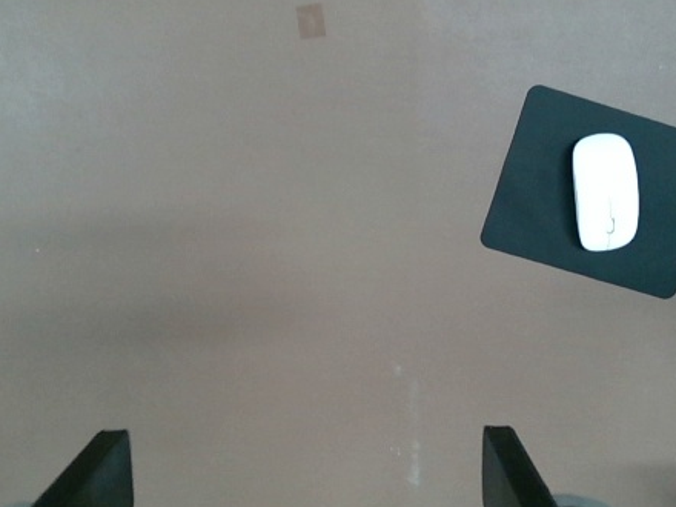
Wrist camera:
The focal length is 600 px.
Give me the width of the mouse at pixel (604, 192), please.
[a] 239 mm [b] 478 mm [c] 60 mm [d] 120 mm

[c] 60 mm

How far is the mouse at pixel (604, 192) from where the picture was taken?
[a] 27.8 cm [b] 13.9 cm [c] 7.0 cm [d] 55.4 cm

[d] 55.4 cm

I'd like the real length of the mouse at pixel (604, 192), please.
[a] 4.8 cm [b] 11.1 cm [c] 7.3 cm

[b] 11.1 cm

